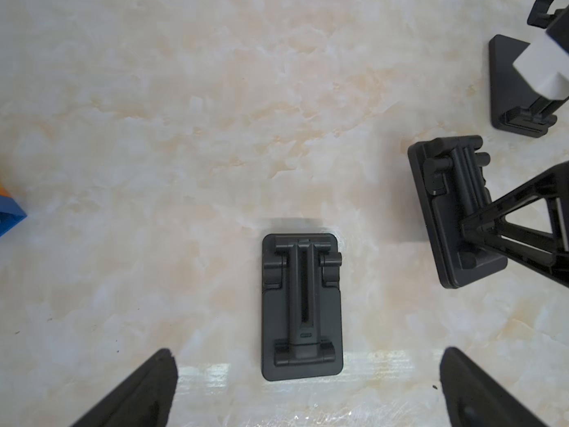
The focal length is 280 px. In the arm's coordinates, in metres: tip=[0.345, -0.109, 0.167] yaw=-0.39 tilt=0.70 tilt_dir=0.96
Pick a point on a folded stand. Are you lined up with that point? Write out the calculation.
Folded stand: pixel (301, 307)
Where the gripper would land if lowered straight down: (280, 310)
Offset right in the image ~ 0.016 m
Offset up in the image ~ 0.002 m
Image right, in the arm's axes = (cos(yaw), sin(yaw)) = (cos(-0.39), sin(-0.39)) = (0.925, -0.380)
Image up, in the arm's axes = (-sin(yaw), cos(yaw)) = (0.380, 0.925)
Move = offset right * image right + offset up * image up = 0.016 * (0.925, -0.380) + 0.002 * (0.380, 0.925) = (0.016, -0.004) m
New position = tip + move = (0.345, -0.109) + (0.016, -0.004) = (0.361, -0.113) m
Length of the move = sqrt(0.016**2 + (-0.004)**2) = 0.016 m
Lined up (within 0.02 m)? 0.016 < 0.02, so yes
